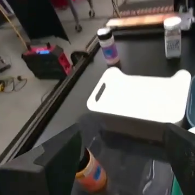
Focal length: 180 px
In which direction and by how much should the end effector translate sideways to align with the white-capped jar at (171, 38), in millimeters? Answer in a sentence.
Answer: The lateral offset of the white-capped jar at (171, 38) from the gripper fingertips is 166 mm to the right.
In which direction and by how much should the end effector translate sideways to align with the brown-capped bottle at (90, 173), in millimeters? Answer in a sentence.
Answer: The lateral offset of the brown-capped bottle at (90, 173) from the gripper fingertips is 38 mm to the left.
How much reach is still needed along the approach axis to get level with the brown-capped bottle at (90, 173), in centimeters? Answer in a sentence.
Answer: Moving straight along its axis, the tool tip reaches the level of the brown-capped bottle at (90, 173) after 12.6 cm.
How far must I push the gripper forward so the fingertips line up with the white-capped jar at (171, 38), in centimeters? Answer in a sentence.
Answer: Along where the gripper points, the separation between its tips and the white-capped jar at (171, 38) is 41.2 cm.
